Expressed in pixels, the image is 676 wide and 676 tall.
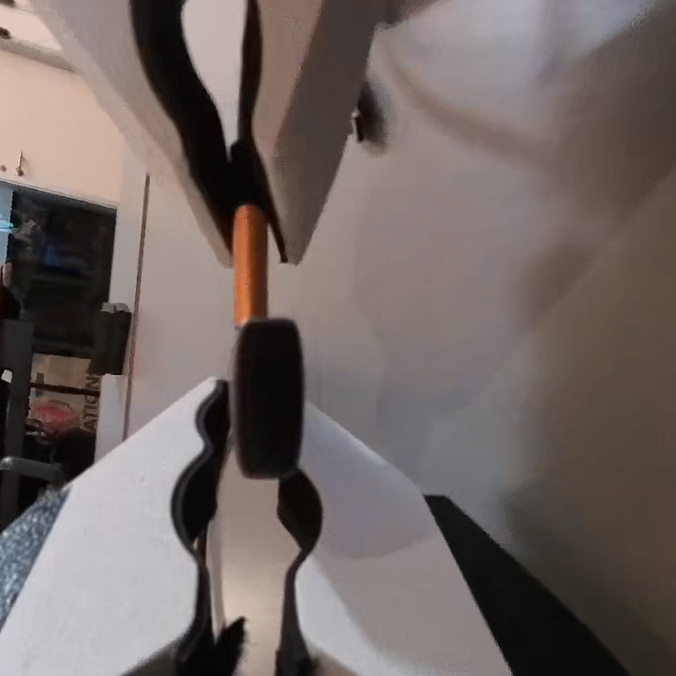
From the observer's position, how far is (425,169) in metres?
0.146

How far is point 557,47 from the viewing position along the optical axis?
4.71 inches

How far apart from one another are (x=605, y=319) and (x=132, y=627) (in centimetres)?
8.3

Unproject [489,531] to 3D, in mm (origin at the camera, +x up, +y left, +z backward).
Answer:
(-37, -27, -104)

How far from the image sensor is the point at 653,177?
0.097 metres

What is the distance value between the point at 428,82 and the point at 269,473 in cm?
11.2

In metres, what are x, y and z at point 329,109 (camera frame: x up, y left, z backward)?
(0.033, 0.002, -0.094)

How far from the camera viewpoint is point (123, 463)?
0.310 ft

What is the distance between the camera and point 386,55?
0.172 m

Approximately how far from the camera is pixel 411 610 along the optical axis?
72mm

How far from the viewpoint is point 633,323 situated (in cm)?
9.3

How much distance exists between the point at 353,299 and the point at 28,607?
116 millimetres

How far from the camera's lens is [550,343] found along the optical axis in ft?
0.341

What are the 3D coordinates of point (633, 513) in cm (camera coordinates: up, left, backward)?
(-2.6, -4.1, -8.5)

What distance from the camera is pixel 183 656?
0.061 m
